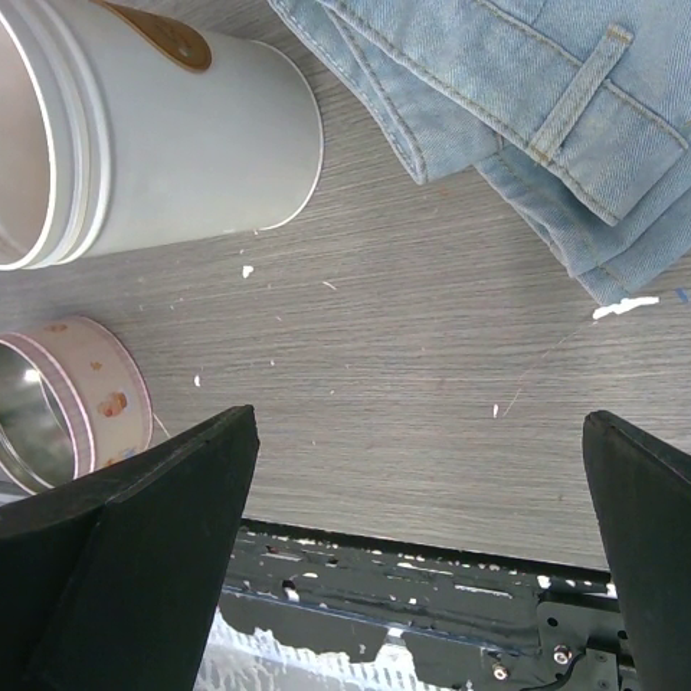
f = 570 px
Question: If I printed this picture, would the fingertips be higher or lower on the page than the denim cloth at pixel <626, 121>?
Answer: lower

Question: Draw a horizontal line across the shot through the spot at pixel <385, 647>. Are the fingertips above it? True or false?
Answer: true

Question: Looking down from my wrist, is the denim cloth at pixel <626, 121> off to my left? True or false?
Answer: false

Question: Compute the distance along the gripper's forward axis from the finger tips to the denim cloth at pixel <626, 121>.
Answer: about 12.5 cm

